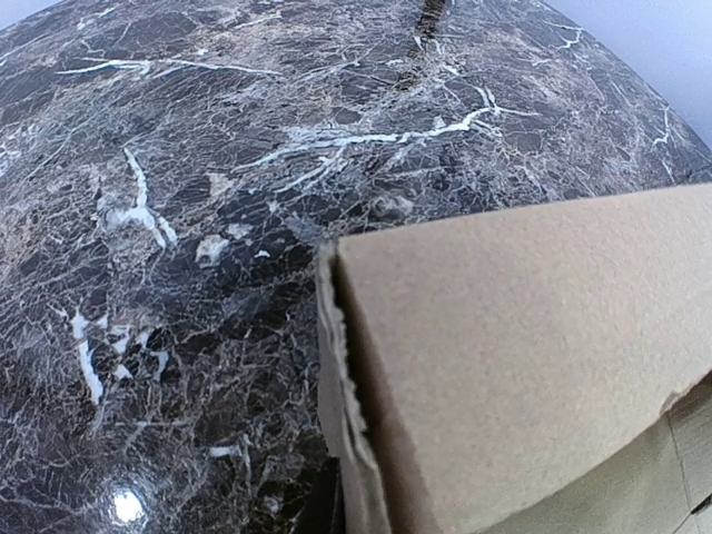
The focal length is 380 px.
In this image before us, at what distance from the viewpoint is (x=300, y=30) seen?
0.251 meters

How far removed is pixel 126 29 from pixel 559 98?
0.369 metres

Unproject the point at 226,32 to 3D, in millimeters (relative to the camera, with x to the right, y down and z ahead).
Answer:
(-89, -175, 237)

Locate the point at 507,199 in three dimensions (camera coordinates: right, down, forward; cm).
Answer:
(9.1, -3.9, 20.1)

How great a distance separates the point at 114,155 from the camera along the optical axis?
17.0 centimetres

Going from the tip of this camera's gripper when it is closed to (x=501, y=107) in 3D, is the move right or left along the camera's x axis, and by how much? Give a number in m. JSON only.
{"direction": "right", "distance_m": 0.111}

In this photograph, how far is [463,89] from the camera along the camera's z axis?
24.8cm

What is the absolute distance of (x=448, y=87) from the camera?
244 mm

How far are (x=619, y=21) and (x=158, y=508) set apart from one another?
0.737 m

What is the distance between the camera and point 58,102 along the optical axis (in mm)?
183

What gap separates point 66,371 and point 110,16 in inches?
11.85

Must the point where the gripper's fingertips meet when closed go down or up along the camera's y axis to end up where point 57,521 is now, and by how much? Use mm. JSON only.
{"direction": "down", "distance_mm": 41}

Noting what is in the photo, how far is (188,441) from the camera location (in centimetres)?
12.0

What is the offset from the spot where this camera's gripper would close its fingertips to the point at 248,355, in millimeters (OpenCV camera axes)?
(-39, -21, 46)

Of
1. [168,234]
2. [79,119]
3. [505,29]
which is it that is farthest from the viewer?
[505,29]

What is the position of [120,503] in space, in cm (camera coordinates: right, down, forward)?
(-8.2, 8.5, 10.3)

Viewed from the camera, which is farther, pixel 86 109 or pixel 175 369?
pixel 86 109

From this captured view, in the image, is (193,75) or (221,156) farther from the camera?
(193,75)

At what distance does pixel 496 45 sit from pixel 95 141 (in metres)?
0.343

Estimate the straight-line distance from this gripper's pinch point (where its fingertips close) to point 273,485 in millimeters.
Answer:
44

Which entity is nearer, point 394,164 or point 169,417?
point 169,417

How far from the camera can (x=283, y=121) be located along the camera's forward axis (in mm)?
198

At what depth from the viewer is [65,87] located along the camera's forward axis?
0.190 metres

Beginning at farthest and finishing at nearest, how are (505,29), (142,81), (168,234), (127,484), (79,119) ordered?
(505,29) → (142,81) → (79,119) → (168,234) → (127,484)

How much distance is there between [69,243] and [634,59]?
681mm

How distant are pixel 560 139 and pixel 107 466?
12.98 inches

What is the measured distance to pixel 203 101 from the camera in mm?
198
